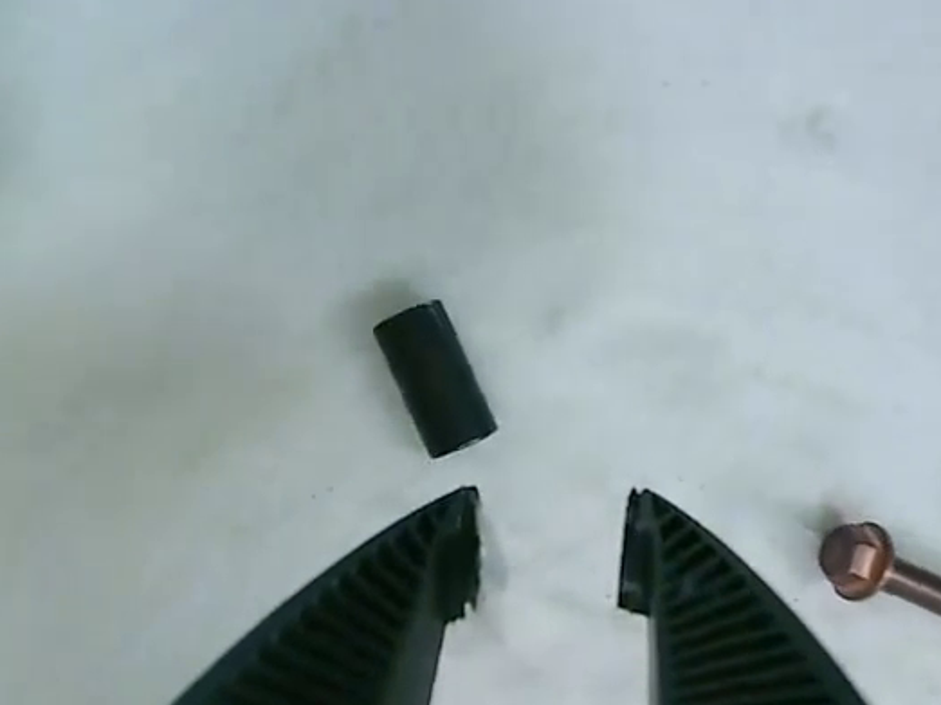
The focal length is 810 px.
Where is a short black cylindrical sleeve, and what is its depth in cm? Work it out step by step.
Pixel: (433, 377)
Edges: (405, 311), (466, 446)
Apparent size = √((466 - 405)² + (446 - 311)²) = 148 px
Actual size ≈ 3.3 cm
Distance from the camera = focal length · actual size / apparent size = 810 · 3.3 / 148 = 18.1 cm
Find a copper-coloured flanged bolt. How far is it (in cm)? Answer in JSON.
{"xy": [932, 586], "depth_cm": 20.1}
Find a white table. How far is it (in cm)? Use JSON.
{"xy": [752, 175], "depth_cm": 20.7}
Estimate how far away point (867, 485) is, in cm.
20.9
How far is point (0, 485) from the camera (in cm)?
18.0
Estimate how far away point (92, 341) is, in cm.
18.4
